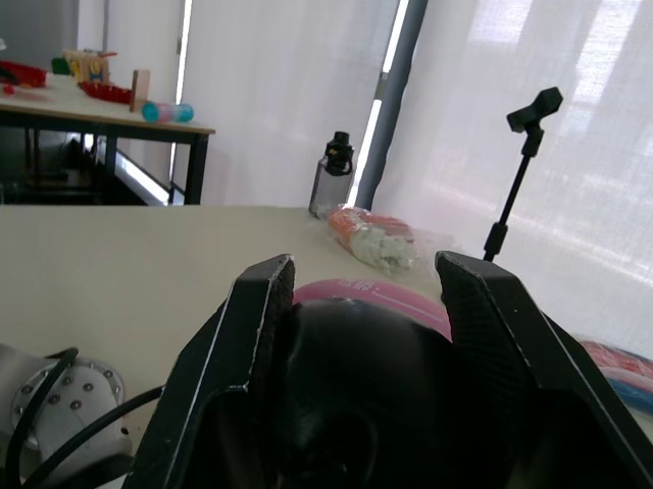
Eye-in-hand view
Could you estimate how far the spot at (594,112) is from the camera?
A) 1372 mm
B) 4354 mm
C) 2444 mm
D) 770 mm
D) 770 mm

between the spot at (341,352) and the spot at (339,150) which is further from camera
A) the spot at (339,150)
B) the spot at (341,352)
A) the spot at (339,150)

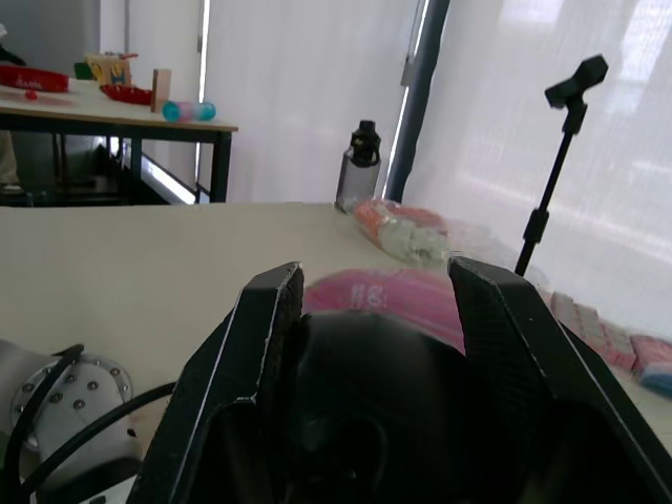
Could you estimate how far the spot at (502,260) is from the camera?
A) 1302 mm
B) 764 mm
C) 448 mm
B) 764 mm

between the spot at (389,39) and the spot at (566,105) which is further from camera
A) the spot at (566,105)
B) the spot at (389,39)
B) the spot at (389,39)

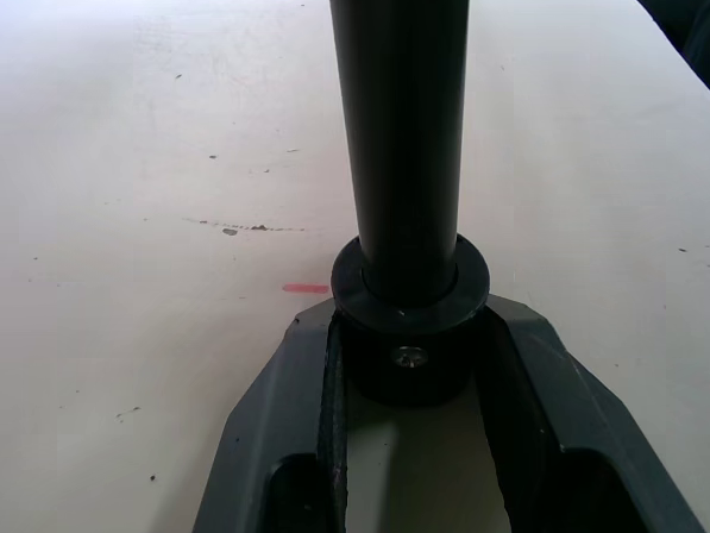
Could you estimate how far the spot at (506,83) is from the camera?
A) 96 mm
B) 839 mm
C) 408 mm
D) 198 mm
D) 198 mm

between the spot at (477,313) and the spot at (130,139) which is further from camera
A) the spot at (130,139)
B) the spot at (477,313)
A) the spot at (130,139)

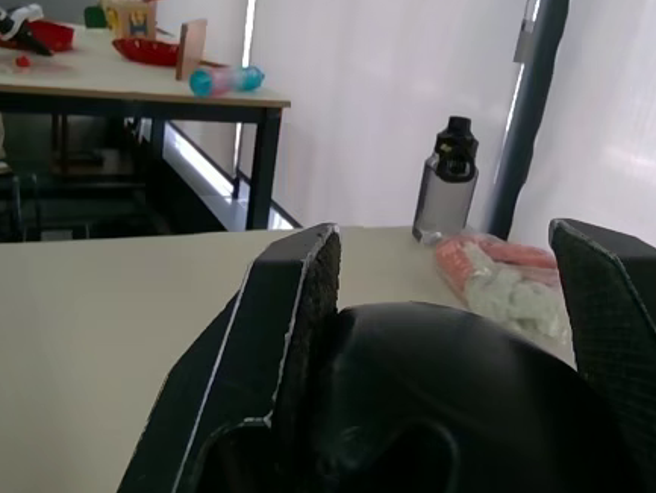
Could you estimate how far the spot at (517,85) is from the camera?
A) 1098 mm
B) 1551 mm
A) 1098 mm

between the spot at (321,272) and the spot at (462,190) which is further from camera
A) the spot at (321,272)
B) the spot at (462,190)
B) the spot at (462,190)

